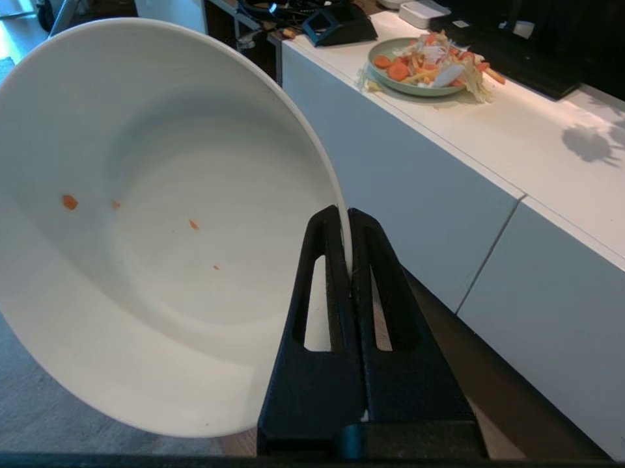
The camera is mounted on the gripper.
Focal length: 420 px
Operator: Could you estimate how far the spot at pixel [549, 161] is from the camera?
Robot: 621 millimetres
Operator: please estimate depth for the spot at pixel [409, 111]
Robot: 693 millimetres
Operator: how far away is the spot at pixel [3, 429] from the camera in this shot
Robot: 719 millimetres
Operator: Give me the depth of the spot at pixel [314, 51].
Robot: 825 millimetres
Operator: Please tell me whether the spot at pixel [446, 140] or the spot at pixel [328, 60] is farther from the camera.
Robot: the spot at pixel [328, 60]
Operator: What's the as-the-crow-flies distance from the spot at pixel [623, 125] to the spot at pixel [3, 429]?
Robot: 1162 millimetres
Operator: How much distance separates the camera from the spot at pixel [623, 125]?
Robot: 689 millimetres
